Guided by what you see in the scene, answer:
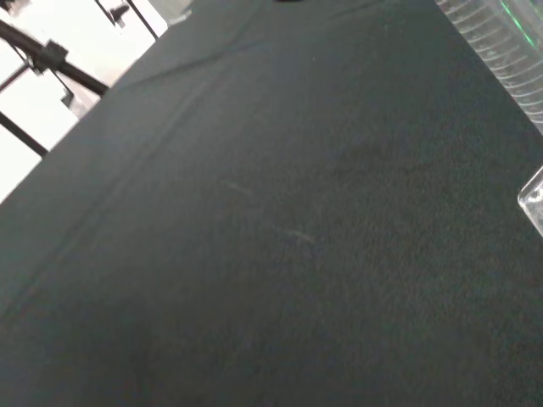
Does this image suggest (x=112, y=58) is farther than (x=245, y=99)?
Yes

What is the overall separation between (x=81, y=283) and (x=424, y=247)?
0.257m

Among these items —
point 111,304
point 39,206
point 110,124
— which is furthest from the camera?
point 110,124

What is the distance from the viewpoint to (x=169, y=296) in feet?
1.022

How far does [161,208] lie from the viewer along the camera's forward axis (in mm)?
399

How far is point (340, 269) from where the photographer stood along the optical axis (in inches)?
9.94

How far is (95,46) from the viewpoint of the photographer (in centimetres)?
288.3

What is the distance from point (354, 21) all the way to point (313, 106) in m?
0.120

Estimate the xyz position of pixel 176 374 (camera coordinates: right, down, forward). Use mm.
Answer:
(-49, 85, 261)

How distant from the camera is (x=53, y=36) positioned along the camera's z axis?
2.711m

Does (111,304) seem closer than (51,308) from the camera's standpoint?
Yes

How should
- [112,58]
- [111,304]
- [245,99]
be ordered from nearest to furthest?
[111,304], [245,99], [112,58]

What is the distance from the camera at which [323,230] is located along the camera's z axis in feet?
0.920

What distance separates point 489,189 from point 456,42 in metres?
0.148

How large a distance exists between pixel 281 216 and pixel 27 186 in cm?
42.7

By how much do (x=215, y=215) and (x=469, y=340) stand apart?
19.8 centimetres

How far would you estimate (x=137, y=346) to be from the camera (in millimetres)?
294

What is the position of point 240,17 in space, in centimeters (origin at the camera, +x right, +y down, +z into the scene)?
(-4.2, -23.4, 65.2)

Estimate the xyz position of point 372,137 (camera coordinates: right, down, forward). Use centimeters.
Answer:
(6.1, -4.1, 31.7)

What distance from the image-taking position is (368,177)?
11.51 inches

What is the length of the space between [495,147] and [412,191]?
4.4 centimetres

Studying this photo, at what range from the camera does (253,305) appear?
267 millimetres

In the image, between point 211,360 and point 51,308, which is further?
point 51,308
